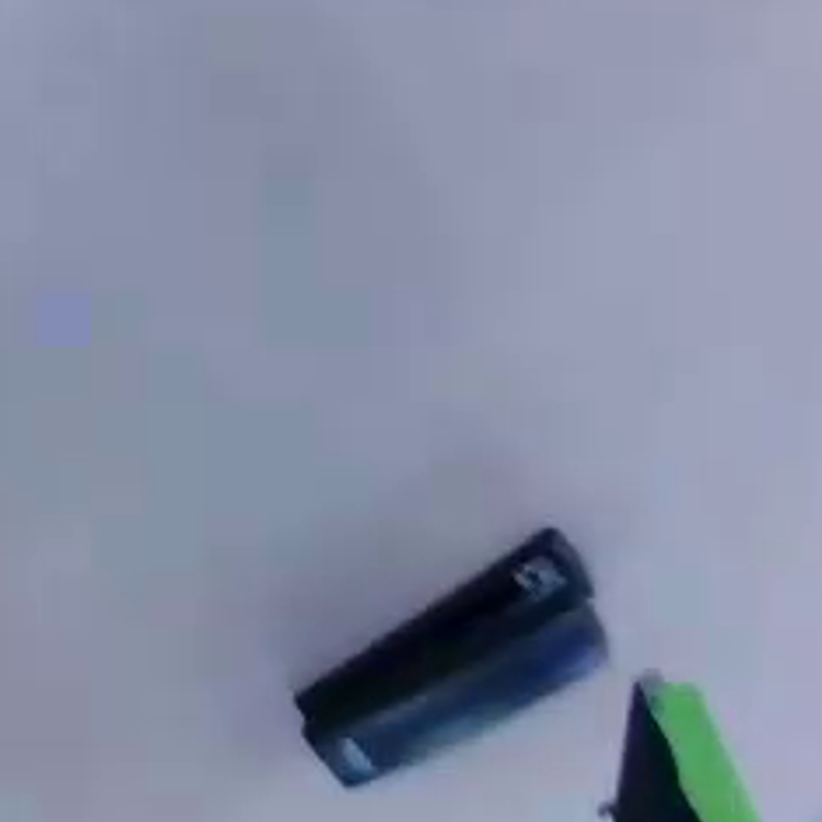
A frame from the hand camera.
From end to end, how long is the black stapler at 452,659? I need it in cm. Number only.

11.2

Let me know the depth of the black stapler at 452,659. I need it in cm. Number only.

42.9

